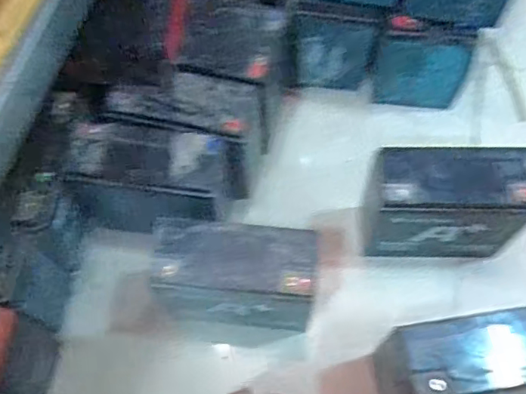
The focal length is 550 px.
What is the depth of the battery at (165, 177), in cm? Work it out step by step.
Edge pixels: (62, 172), (246, 193)
Real size ≈ 22.7 cm
Apparent size = sqrt((246 - 62)^2 + (193 - 172)^2) = 185 px
Distance = focal length * real size / apparent size = 550 * 22.7 / 185 = 67.5 cm
